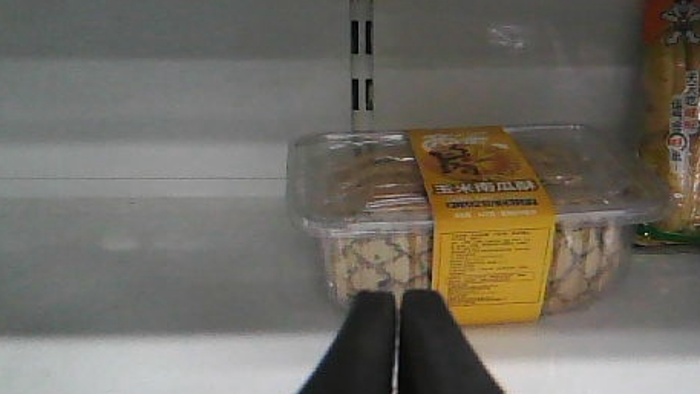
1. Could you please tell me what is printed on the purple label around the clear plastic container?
The label around the clear container is actually yellow, not purple, and it has Chinese characters and small text printed on it.
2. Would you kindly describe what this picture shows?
The picture shows a clear plastic container of snacks with a yellow label on a pale shelf, with part of another snack package at the right edge and dark gripper fingers at the bottom.
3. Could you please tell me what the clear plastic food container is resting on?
The clear plastic food container is resting on a light-colored shelf.
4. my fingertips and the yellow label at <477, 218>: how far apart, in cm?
32.5
